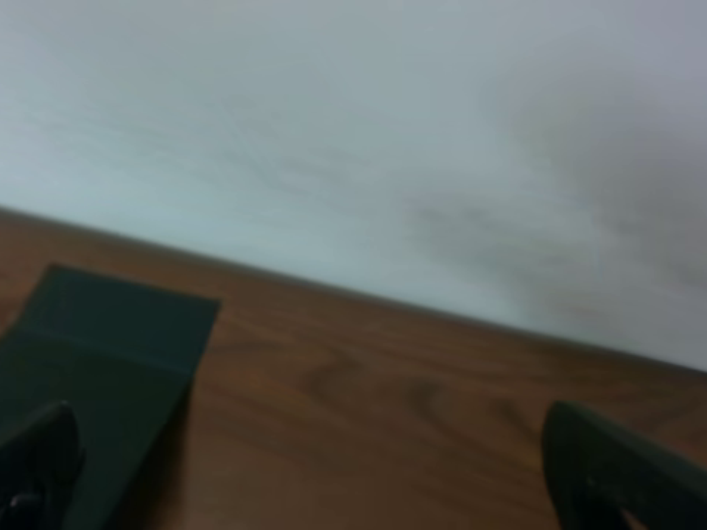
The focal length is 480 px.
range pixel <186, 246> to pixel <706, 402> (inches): 19.9
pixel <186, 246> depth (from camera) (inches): 19.8
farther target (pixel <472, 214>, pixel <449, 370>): pixel <449, 370>
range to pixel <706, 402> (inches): 17.4
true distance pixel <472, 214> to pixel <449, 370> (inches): 6.0
